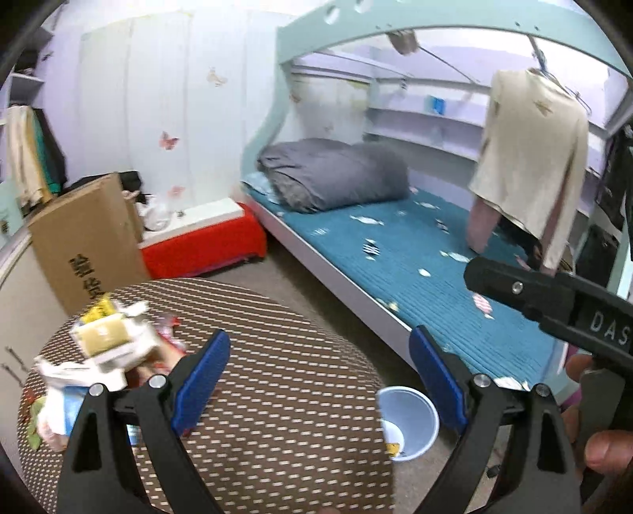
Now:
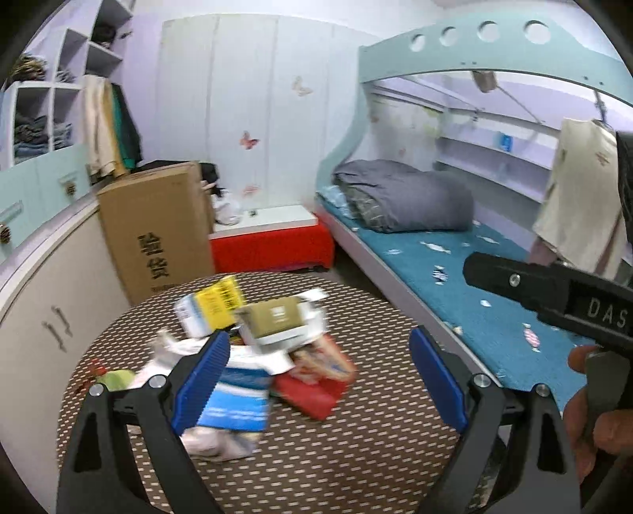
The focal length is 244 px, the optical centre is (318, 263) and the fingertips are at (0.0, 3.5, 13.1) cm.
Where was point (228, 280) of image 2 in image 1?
[103, 299]
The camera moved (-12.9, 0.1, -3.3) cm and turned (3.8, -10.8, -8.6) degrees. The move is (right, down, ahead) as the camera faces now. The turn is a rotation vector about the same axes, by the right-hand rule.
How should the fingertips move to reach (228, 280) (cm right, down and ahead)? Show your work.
Match in image 1: (103, 299)
Lens distortion: too large to triangulate
Depth ≈ 31.6 cm
Right of the camera ≈ -12.4 cm
Down from the camera ≈ 2.3 cm
From the fingertips = (right, down, depth) − fingertips = (-12.4, 2.3, 31.6) − (0.0, 3.5, 13.1) = (-12.4, -1.2, 18.5) cm
If I closed now, would that point be between the fingertips? no
